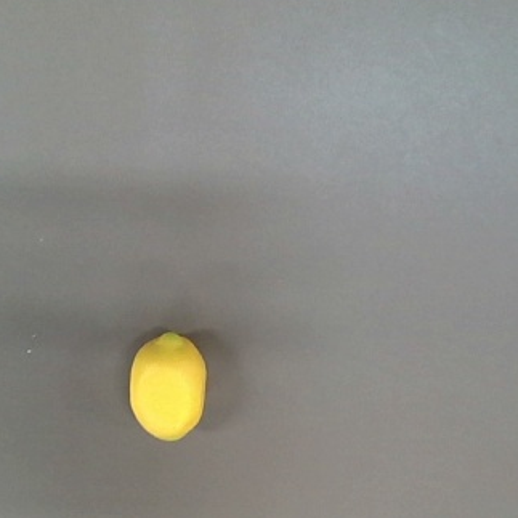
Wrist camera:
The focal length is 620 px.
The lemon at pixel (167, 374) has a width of 6 cm.
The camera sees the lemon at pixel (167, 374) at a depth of 48 cm.
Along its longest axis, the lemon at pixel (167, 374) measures 9 cm.
